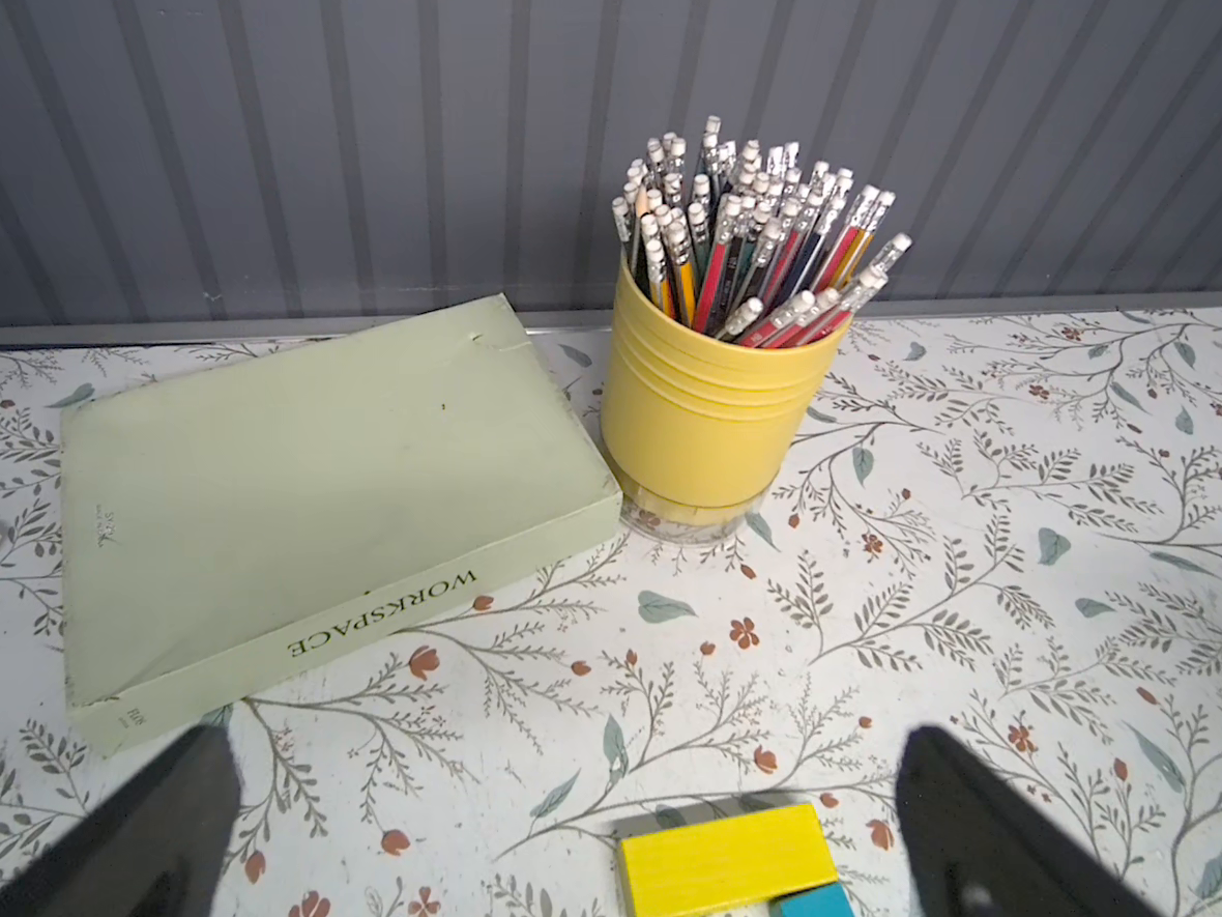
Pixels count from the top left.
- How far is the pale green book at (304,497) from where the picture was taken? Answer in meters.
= 0.369
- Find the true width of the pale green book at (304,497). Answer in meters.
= 0.176
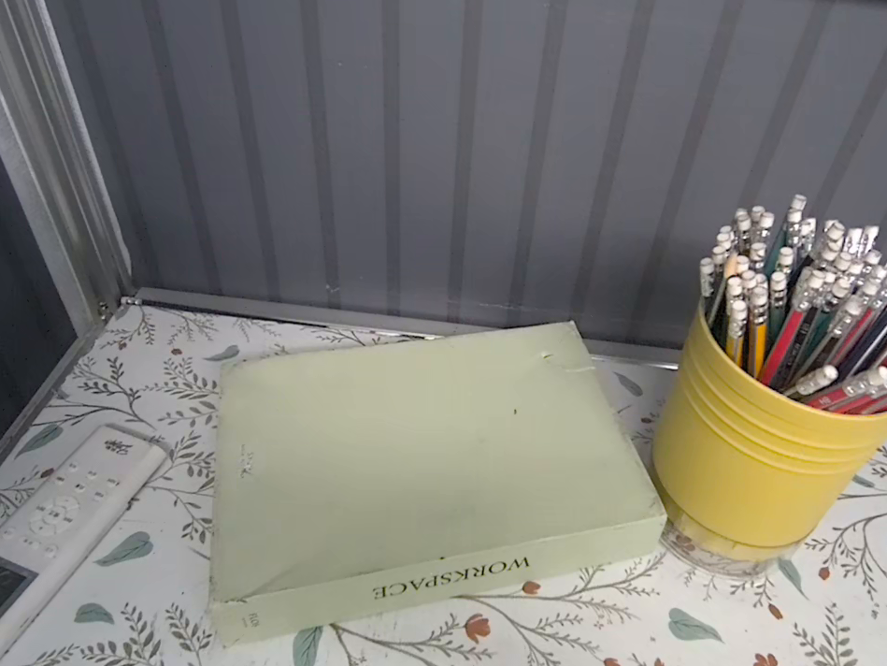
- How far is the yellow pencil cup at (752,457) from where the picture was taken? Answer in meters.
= 0.334
